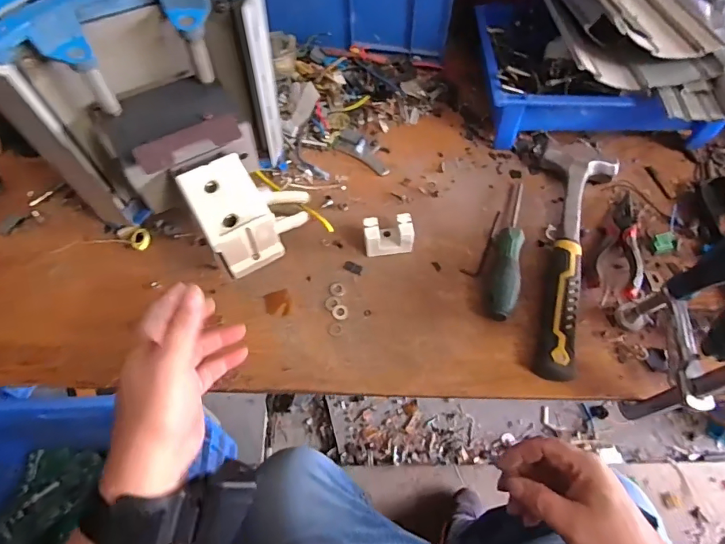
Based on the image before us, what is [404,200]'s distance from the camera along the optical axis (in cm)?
54.1

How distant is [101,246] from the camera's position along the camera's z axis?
51.8 centimetres

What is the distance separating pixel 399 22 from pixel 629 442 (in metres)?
1.02

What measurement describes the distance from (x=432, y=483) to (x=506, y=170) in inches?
28.60

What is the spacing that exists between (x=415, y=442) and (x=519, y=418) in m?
0.26

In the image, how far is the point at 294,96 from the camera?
0.60 meters

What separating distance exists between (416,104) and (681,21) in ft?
1.08

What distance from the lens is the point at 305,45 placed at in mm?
656

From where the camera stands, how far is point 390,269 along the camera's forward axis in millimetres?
500

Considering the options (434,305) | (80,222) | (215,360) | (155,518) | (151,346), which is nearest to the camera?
(155,518)

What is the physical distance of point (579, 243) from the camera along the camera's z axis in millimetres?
498

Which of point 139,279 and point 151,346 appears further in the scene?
point 139,279

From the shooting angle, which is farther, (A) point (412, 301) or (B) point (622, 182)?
(B) point (622, 182)

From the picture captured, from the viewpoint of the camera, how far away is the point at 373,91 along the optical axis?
62.2 cm

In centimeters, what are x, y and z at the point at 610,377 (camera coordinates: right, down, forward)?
(24.6, 10.3, 43.9)

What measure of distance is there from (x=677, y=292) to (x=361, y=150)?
381 millimetres

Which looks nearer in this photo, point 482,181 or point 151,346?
point 151,346

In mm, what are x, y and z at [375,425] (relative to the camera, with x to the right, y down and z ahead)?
(33, 352, 1077)

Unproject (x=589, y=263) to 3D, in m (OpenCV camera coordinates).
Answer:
(0.252, -0.010, 0.481)

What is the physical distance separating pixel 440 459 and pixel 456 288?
26.98 inches

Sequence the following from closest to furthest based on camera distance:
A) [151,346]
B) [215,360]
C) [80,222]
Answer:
[151,346], [215,360], [80,222]

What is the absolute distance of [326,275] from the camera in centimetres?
49.9

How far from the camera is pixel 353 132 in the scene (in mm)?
583
